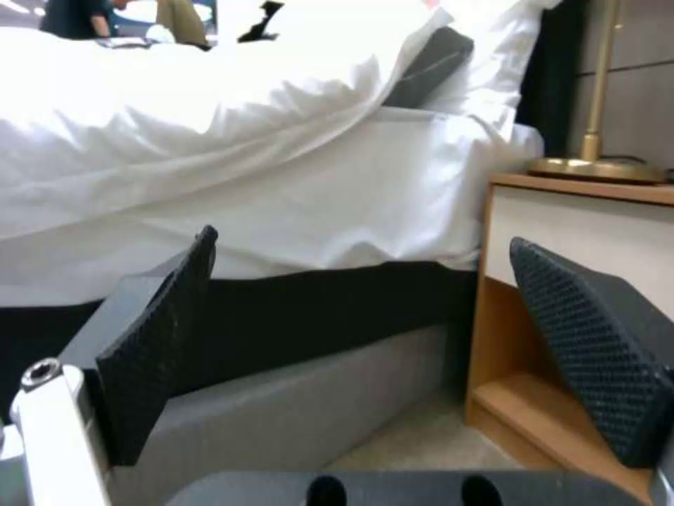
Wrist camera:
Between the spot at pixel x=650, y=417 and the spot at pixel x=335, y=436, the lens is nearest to the spot at pixel x=650, y=417.
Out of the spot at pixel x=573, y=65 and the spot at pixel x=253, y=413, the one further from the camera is the spot at pixel x=573, y=65.
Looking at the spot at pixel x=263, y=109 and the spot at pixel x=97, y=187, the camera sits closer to the spot at pixel x=97, y=187.
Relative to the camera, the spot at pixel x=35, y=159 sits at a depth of 32 centimeters.
